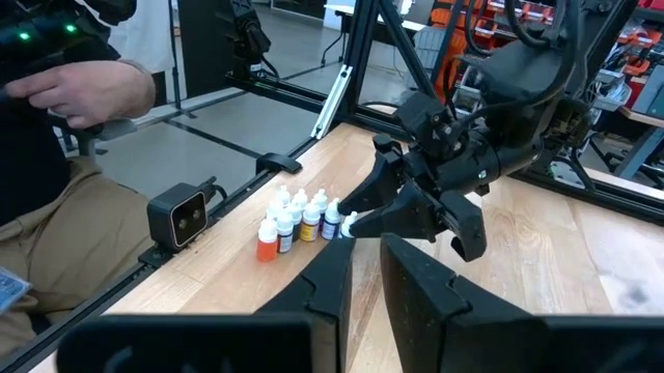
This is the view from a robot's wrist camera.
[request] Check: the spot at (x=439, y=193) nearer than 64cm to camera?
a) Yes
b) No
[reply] a) Yes
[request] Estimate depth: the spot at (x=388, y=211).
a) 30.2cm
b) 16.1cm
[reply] a) 30.2cm
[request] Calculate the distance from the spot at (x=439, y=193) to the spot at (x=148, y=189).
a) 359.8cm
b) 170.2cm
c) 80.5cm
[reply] b) 170.2cm
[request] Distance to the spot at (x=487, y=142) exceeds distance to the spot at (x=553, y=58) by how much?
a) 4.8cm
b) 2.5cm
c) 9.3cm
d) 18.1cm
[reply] a) 4.8cm
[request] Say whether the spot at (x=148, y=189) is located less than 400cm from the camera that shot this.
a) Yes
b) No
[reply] a) Yes
